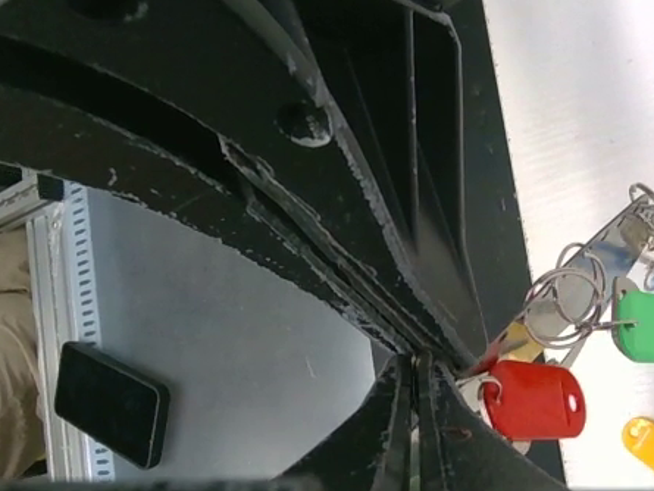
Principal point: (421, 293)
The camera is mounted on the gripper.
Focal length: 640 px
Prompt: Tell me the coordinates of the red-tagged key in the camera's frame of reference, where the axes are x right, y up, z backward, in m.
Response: (0.031, -0.029, -0.171)

